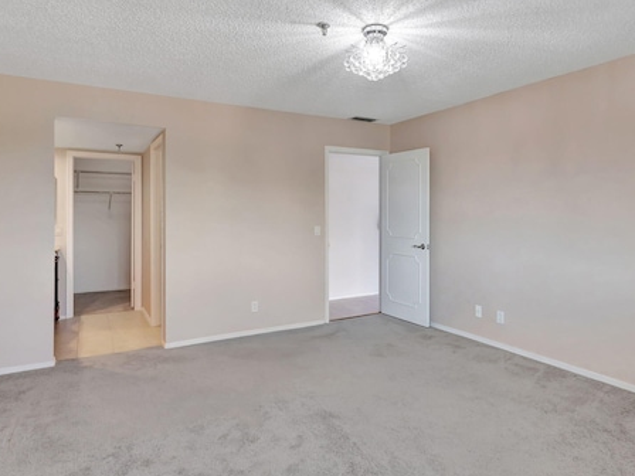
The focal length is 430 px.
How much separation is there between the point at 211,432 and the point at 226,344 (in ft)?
5.86

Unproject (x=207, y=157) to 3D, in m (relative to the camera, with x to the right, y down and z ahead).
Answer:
(-1.12, -0.83, 4.49)

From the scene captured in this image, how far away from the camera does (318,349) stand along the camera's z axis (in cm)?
428

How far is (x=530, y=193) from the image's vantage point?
3821 millimetres

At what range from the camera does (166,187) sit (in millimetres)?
4315

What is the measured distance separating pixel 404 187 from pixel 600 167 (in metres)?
2.27

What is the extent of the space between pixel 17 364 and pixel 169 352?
1.18 meters

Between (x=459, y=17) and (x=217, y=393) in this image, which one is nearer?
(x=459, y=17)

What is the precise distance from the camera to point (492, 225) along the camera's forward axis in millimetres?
4211

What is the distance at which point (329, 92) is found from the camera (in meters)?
4.10

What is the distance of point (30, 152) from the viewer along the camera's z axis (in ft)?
12.3

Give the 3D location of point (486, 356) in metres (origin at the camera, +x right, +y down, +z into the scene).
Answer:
(1.56, 1.08, 3.94)

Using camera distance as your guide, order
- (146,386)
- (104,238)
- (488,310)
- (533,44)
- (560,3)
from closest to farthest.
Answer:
(560,3) < (533,44) < (146,386) < (488,310) < (104,238)

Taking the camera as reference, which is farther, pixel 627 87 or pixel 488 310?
pixel 488 310

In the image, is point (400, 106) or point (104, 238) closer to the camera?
point (400, 106)

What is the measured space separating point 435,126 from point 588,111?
1756 mm

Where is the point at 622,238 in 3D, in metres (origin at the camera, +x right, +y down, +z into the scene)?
(2.29, 0.00, 3.13)

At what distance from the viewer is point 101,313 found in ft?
19.6

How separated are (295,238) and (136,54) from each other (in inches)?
99.4

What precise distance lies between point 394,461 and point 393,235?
3385 millimetres

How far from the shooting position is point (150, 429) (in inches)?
109

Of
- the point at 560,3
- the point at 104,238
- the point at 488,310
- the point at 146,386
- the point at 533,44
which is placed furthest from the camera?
the point at 104,238

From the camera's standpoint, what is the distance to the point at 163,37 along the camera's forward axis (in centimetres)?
286
